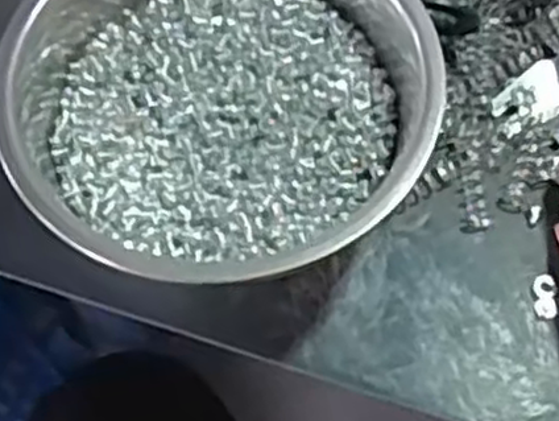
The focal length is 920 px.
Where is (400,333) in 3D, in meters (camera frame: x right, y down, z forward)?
(0.053, 0.054, 0.411)

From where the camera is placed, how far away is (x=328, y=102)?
426mm

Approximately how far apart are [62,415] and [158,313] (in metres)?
0.22

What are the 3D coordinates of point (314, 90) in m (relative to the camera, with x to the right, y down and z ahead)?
(0.016, -0.056, 0.430)

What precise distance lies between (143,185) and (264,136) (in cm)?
6.1

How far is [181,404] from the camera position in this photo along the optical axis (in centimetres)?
61.7

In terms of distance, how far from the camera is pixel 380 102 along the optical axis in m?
0.42

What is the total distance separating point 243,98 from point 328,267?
8.9 cm

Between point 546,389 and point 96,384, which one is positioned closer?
point 546,389

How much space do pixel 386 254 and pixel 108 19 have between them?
0.18 metres

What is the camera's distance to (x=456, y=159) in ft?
1.46

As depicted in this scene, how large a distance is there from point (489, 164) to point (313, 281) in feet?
0.34

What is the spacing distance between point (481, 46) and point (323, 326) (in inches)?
6.65

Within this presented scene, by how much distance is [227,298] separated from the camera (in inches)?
16.30

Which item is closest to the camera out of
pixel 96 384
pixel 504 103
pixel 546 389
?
pixel 546 389

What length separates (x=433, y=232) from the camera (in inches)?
17.10

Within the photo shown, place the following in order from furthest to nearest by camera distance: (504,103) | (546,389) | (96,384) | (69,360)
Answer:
(69,360) → (96,384) → (504,103) → (546,389)

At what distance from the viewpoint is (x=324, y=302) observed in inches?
16.54

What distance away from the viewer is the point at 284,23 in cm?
43.8

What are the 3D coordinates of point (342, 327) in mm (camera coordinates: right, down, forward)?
(27, 52, 412)

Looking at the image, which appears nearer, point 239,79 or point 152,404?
point 239,79

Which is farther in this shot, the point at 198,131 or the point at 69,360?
the point at 69,360

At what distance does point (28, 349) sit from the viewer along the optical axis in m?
0.84
